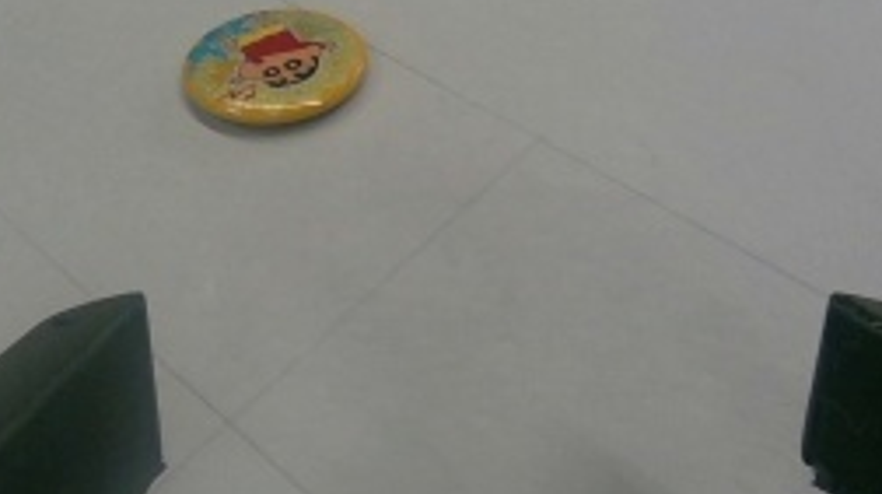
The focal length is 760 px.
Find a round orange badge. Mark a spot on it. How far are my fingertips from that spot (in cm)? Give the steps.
Where the fingertips would meet: pixel (472, 330), depth ≈ 11.2 cm
Round orange badge: pixel (274, 68), depth ≈ 17.7 cm
Forward = object depth − fingertip depth = 17.7 − 11.2 = 6.5 cm
Right of the fingertips ≈ -4.1 cm
Down from the fingertips ≈ -5.7 cm
Straight-line distance = √(forward² + right² + down²) = √(6.5² + (-4.1)² + (-5.7)²) = 9.6 cm
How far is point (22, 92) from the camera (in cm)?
18.5
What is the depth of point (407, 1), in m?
0.205
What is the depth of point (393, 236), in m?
0.157
